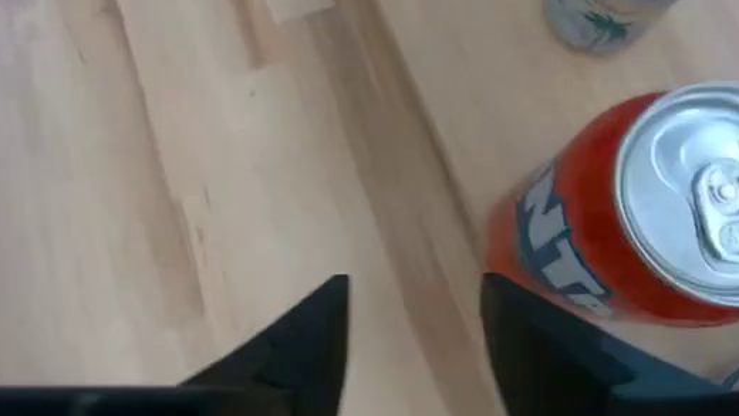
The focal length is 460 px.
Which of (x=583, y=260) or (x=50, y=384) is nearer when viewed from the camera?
(x=583, y=260)

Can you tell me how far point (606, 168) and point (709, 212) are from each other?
0.086ft

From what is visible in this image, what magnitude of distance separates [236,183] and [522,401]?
23.4 cm

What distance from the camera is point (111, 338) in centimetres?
26.7

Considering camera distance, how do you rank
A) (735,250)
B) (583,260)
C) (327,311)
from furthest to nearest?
(583,260) > (735,250) > (327,311)

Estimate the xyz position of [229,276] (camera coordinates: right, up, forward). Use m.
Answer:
(-0.082, -0.040, 0.273)

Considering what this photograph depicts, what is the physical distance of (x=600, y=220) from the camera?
0.408 feet

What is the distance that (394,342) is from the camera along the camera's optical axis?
0.264 metres

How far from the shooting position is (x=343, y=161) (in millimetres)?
285

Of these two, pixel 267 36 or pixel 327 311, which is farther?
pixel 267 36

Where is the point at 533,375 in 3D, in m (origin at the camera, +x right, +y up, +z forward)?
(0.028, -0.029, 0.077)

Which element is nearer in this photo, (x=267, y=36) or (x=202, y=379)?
(x=202, y=379)

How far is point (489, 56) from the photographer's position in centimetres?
24.7

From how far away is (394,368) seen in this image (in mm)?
261

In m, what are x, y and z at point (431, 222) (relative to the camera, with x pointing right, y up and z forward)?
(0.037, -0.009, 0.277)

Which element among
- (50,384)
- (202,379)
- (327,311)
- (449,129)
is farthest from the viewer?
(50,384)

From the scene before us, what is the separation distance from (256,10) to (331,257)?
17.2cm

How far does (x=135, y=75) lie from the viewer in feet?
0.980

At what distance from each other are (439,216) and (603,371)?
0.217 meters

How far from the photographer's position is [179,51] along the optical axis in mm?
302

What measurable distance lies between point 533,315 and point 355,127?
0.733ft

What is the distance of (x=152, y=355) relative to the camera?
265mm

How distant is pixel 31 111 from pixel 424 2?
0.254m
